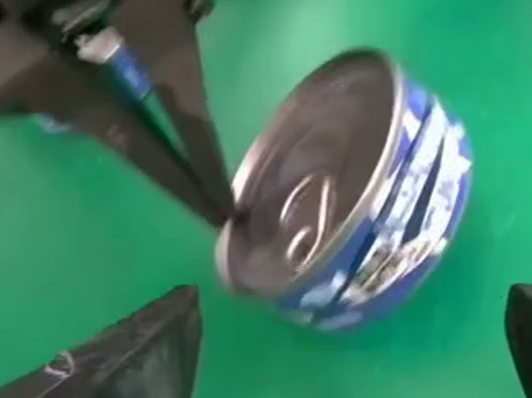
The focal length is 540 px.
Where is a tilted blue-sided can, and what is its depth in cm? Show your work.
Location: (351, 193)
Edge pixels: (272, 301), (426, 92)
Size in the image = √((426 - 272)² + (301 - 92)²) = 260 px
Actual size ≈ 7.4 cm
Depth = focal length × actual size / size in the image = 540 × 7.4 / 260 = 15.4 cm
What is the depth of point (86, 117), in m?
0.16
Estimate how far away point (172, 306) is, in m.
0.09
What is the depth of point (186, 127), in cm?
17.0
